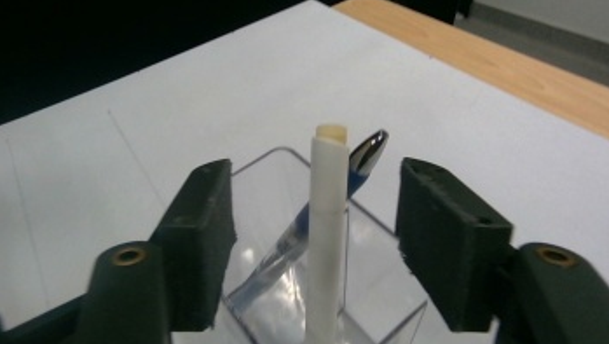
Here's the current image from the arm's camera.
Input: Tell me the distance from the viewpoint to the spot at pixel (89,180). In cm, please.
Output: ~30.5 centimeters
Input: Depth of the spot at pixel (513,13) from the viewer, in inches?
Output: ~57.2 inches
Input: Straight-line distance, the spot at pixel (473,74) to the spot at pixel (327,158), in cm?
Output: ~35.8 centimeters
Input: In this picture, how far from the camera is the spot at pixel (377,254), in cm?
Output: ~15.3 centimeters
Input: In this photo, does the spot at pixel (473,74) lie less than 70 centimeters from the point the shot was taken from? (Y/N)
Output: Y
